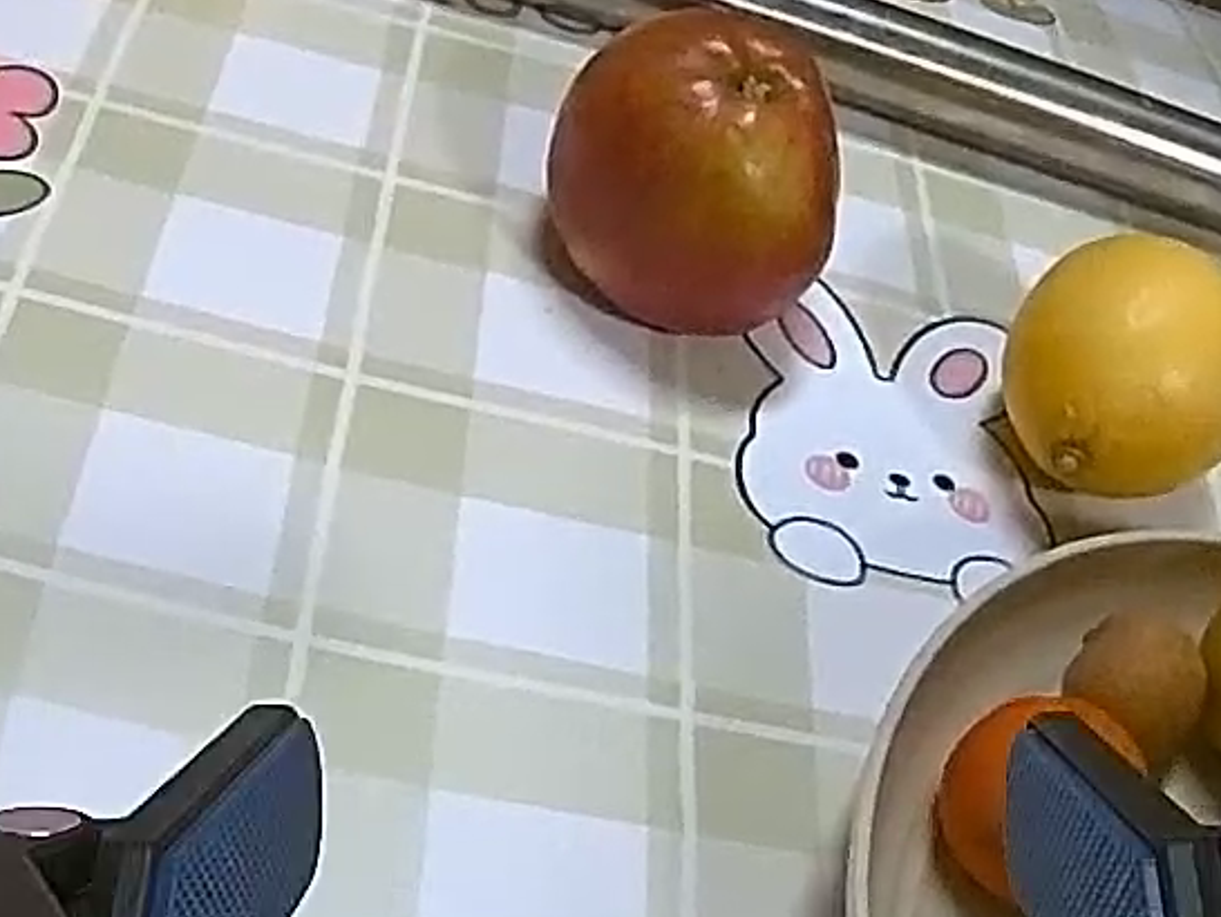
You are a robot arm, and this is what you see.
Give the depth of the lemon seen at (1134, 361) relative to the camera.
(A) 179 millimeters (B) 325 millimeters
B
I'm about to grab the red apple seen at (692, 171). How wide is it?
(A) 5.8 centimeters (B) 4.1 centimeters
A
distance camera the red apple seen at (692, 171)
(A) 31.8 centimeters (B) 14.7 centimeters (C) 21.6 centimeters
A
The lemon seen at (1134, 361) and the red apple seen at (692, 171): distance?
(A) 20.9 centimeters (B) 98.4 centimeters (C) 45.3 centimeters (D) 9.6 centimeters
D
